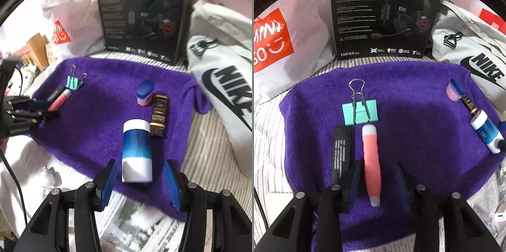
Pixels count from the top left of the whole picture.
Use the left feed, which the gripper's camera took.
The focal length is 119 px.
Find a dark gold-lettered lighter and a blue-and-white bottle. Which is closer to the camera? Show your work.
Dark gold-lettered lighter: pixel (159, 116), depth ≈ 17.8 cm
Blue-and-white bottle: pixel (136, 149), depth ≈ 13.2 cm
Depths: 13.2 < 17.8
Closer to the camera: blue-and-white bottle
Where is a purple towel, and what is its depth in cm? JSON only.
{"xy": [99, 120], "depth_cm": 18.9}
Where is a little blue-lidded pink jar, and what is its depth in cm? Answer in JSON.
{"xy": [145, 93], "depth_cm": 16.9}
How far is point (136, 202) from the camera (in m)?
0.141
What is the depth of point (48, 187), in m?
0.144
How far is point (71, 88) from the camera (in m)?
0.220
